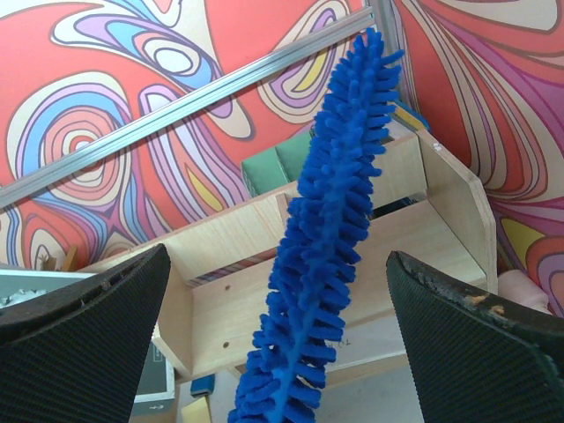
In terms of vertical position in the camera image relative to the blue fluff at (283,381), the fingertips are further up.
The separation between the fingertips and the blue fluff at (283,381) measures 114mm.
